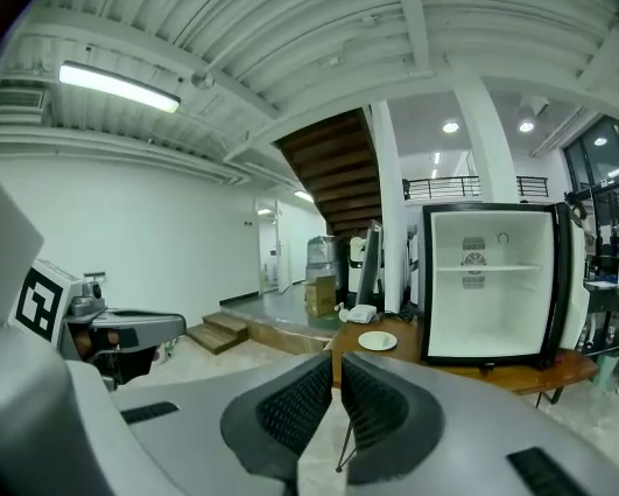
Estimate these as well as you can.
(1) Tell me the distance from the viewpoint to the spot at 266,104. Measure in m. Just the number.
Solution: 1.998
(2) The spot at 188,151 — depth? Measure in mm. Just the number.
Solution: 2645
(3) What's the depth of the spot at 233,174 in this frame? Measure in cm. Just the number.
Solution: 308.4
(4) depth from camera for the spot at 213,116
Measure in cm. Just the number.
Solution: 205.1
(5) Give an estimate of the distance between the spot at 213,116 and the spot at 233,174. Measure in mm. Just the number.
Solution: 1137
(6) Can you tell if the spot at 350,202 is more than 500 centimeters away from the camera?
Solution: No.
